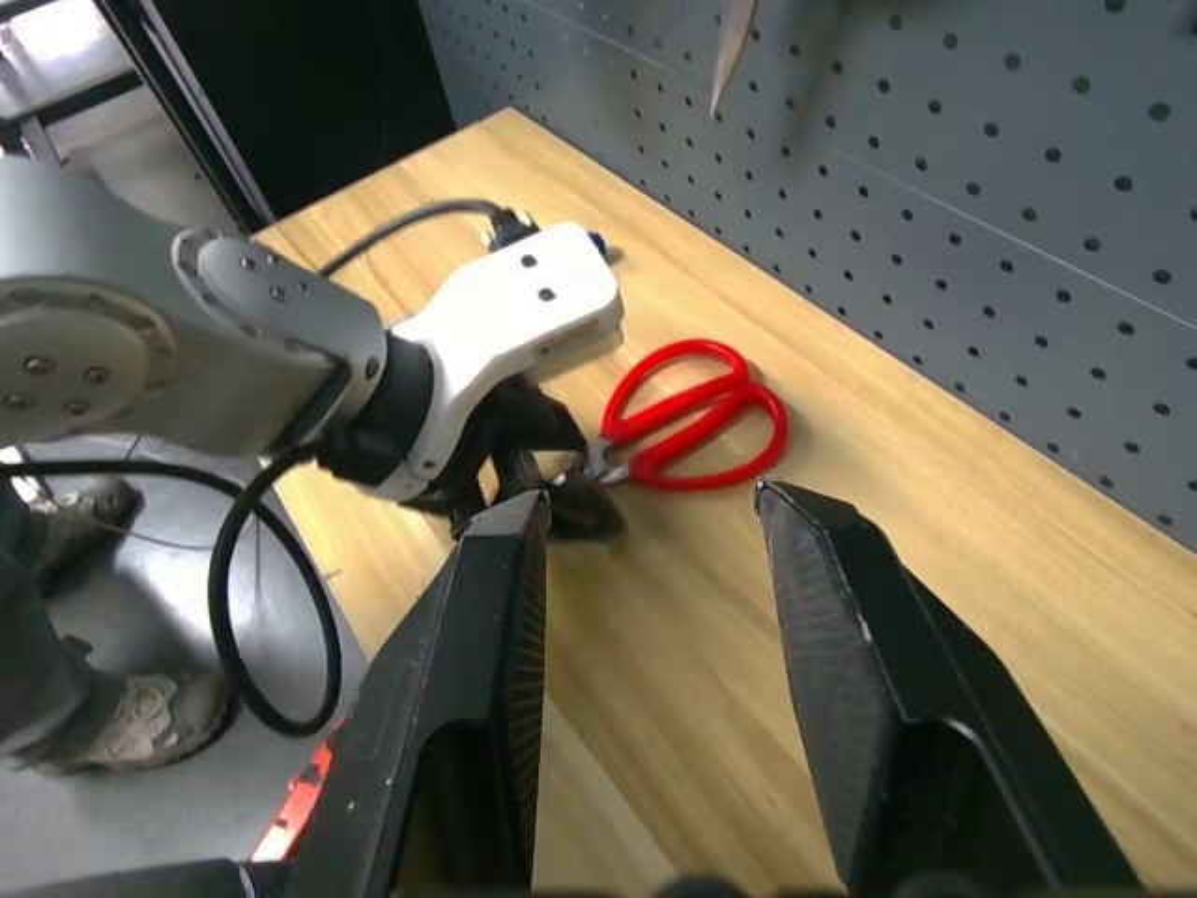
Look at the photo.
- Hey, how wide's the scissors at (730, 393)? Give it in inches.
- ~3.7 inches
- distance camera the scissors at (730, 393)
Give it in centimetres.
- ~38.7 centimetres
